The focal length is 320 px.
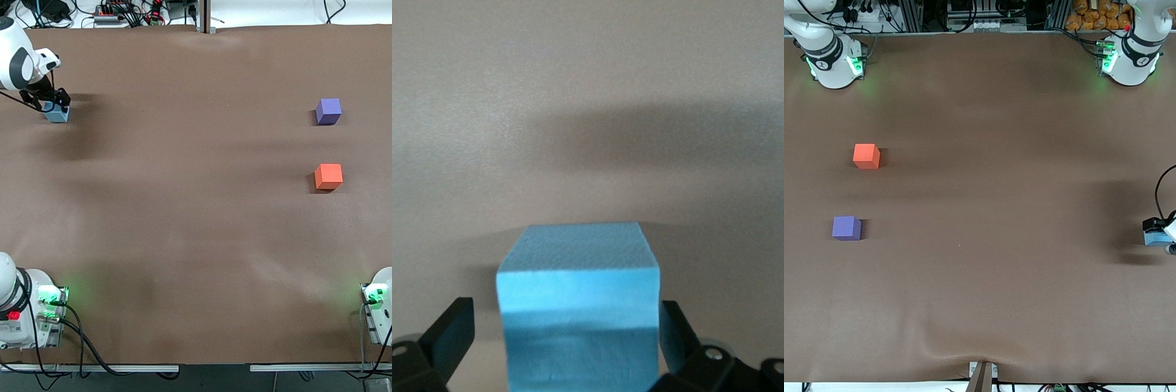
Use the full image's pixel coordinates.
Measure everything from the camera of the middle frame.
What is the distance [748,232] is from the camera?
16.4cm

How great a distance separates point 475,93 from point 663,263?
5.06 inches

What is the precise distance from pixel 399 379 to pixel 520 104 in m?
0.119

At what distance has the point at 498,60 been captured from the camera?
0.494 ft

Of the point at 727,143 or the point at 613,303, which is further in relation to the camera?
the point at 727,143

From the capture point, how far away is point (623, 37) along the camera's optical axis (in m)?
0.148

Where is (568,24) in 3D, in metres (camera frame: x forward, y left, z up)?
(0.147, 0.009, 0.080)

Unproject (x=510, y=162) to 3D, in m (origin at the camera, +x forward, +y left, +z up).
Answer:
(0.159, 0.039, 0.017)

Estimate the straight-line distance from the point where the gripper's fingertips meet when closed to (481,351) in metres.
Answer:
0.058

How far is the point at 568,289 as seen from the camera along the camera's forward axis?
0.108 meters

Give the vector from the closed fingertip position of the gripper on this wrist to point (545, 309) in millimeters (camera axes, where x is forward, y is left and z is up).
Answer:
(-54, 4, 25)

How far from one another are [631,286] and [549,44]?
115 millimetres

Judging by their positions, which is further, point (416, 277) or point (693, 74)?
point (416, 277)

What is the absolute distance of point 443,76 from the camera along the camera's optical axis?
0.152 meters

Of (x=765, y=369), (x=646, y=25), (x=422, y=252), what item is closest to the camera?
(x=765, y=369)

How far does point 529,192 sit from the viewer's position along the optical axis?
0.162 m

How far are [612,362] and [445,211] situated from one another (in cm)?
11.1

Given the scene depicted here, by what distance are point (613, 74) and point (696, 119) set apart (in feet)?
0.149

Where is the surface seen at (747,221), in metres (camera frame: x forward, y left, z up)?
(0.163, -0.083, -0.013)

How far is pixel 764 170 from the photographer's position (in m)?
0.159

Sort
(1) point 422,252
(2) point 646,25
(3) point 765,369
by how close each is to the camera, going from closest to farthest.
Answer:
(3) point 765,369, (2) point 646,25, (1) point 422,252

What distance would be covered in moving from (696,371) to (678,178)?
0.298 feet

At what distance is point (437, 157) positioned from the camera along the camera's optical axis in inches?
6.27

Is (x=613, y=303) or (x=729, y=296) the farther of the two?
(x=729, y=296)

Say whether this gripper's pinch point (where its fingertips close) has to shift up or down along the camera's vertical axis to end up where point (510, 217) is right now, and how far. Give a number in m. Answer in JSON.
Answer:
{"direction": "up", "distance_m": 0.053}

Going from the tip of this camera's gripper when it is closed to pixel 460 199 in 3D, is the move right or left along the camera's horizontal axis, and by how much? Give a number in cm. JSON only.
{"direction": "left", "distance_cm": 5.5}

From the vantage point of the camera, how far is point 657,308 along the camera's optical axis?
0.110 metres
